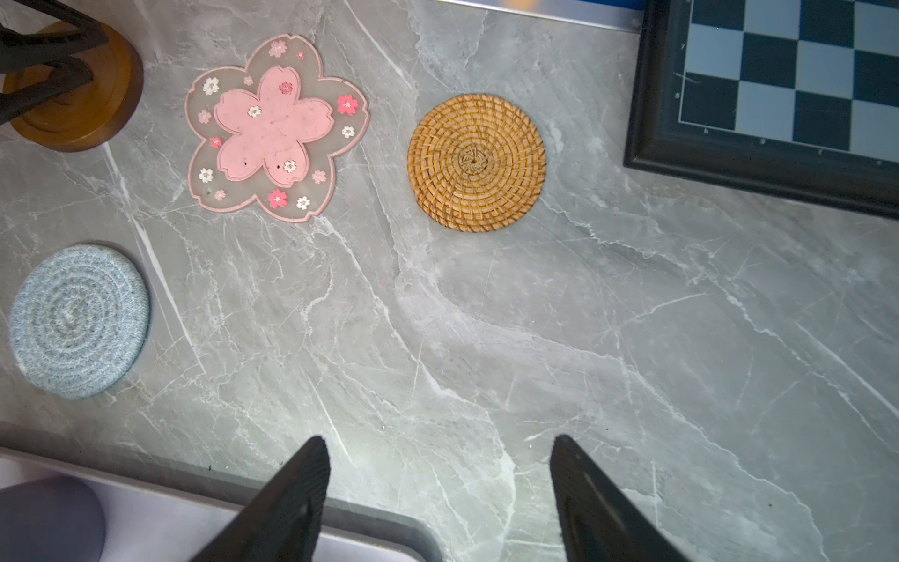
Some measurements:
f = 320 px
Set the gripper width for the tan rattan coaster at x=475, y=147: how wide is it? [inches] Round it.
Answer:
roughly 4 in
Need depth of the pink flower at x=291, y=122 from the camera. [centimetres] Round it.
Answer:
roughly 26 cm
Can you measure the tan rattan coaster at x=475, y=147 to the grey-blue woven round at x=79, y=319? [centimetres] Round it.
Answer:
roughly 33 cm
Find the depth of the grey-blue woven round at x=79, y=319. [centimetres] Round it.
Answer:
roughly 24 cm
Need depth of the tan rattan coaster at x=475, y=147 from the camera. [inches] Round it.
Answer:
roughly 10 in
